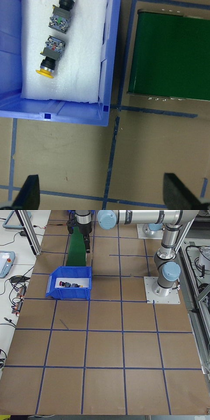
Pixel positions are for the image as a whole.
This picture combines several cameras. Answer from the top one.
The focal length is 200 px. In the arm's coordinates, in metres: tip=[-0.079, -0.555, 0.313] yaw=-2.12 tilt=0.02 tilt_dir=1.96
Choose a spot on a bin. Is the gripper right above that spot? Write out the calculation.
Bin: pixel (4, 66)
Where the gripper would land: (93, 126)
Error right in the image ≈ -0.156 m
Error up in the image ≈ 0.105 m
Image right, in the arm's axes = (cos(yaw), sin(yaw)) = (cos(-2.12), sin(-2.12)) = (-0.522, -0.853)
Image up, in the arm's axes = (-sin(yaw), cos(yaw)) = (0.853, -0.522)
Move = error right × image right + error up × image up = -0.156 × (-0.522, -0.853) + 0.105 × (0.853, -0.522) = (0.171, 0.078) m
Goal = tip + move = (-0.079, -0.555) + (0.171, 0.078) = (0.092, -0.477) m
Distance to move = √(0.171² + 0.078²) = 0.188 m
Lined up (within 0.02 m)? 0.188 ≥ 0.02, so no
